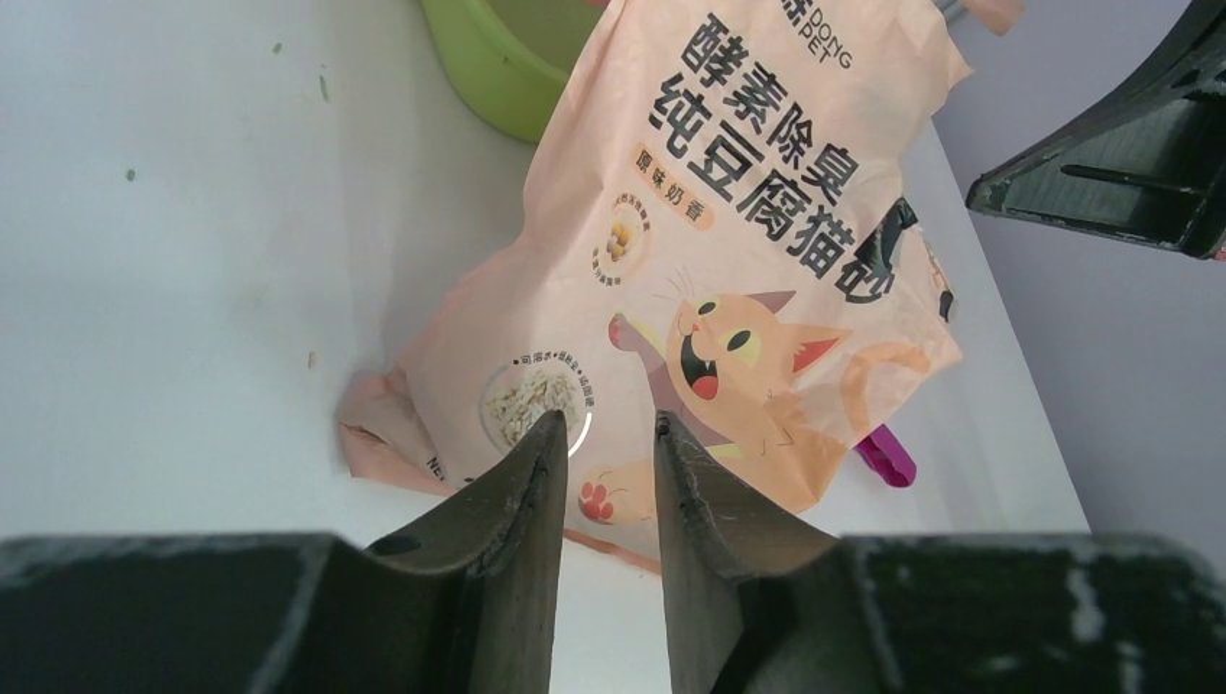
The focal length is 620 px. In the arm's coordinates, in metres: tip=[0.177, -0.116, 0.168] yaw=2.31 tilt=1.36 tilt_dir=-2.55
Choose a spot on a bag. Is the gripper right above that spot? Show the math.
Bag: at (713, 288)
Spot straight below the gripper: (401, 520)
Gap right in the picture ≈ 0.097 m
Gap up in the picture ≈ 0.099 m
Picture right, in the arm's axes = (cos(yaw), sin(yaw)) = (cos(2.31), sin(2.31)) = (-0.674, 0.739)
Picture up, in the arm's axes = (-sin(yaw), cos(yaw)) = (-0.739, -0.674)
Move = gap right * picture right + gap up * picture up = 0.097 * (-0.674, 0.739) + 0.099 * (-0.739, -0.674) = (-0.139, 0.005) m
Target = tip + move = (0.177, -0.116) + (-0.139, 0.005) = (0.038, -0.111) m
Length of the move = sqrt((-0.139)^2 + 0.005^2) = 0.139 m
Lined up (within 0.02 m)? 0.139 >= 0.02, so no
